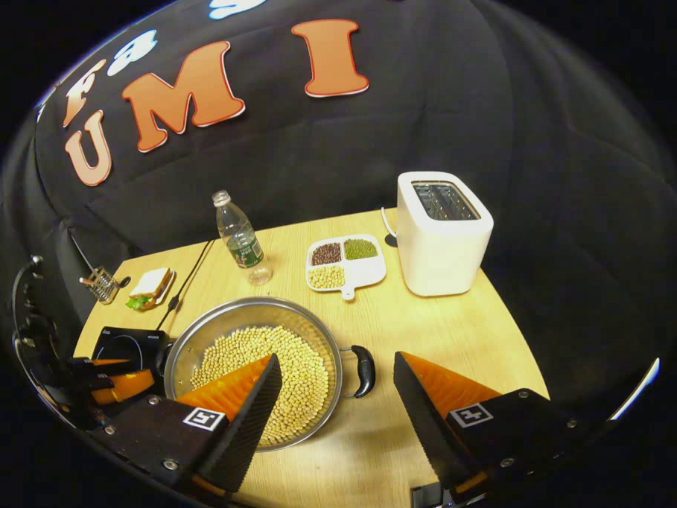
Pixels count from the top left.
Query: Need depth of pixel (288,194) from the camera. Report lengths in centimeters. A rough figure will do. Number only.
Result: 73
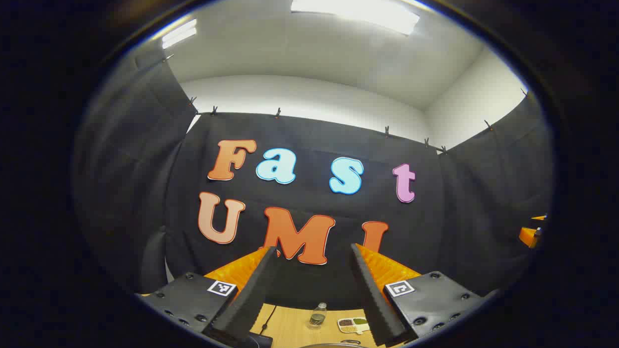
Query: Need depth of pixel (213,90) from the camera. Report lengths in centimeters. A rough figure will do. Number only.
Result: 178
